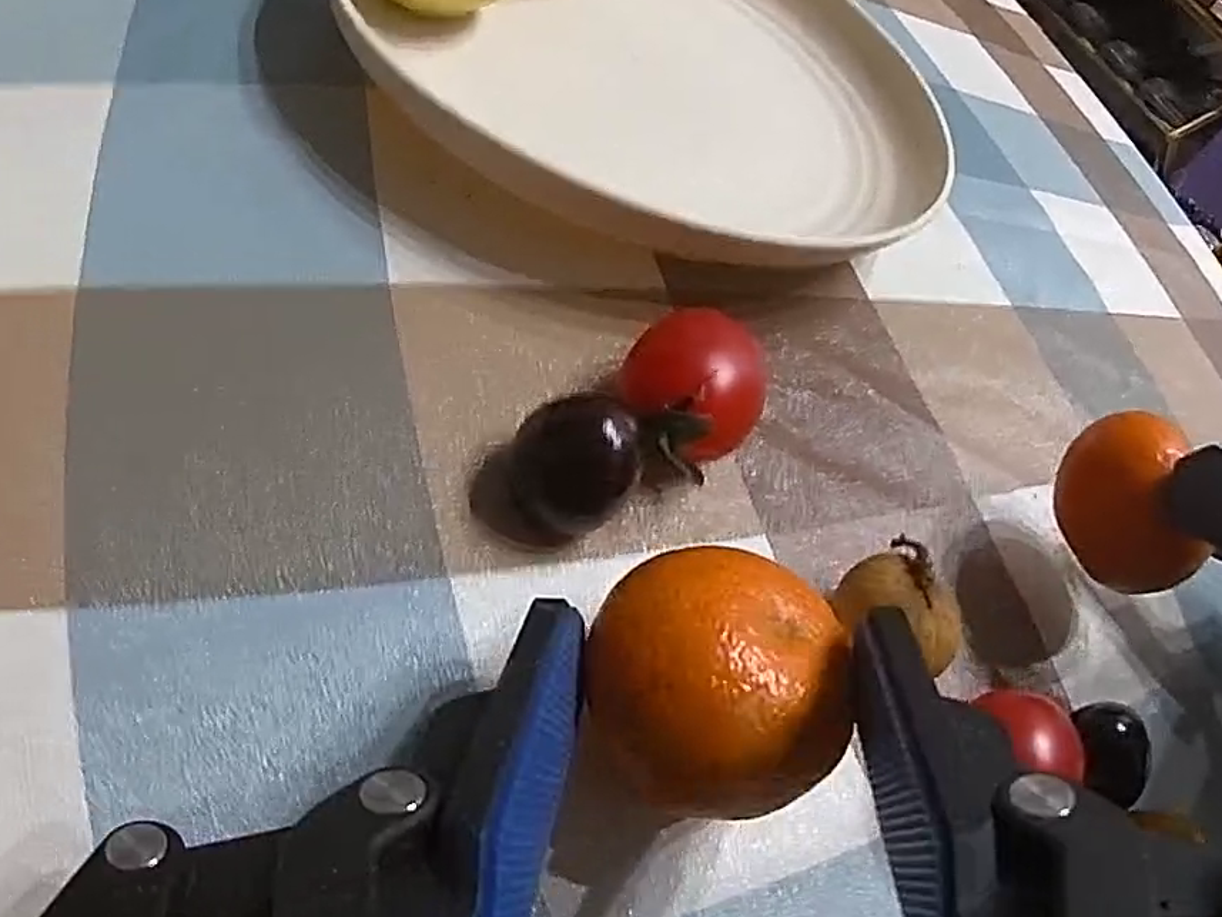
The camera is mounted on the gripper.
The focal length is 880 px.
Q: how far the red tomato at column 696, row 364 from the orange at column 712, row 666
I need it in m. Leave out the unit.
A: 0.066
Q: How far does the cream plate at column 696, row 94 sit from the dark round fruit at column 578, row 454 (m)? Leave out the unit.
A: 0.156
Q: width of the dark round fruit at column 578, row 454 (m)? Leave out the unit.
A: 0.021
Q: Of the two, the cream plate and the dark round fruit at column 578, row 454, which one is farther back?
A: cream plate
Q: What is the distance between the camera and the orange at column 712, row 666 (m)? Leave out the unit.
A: 0.113
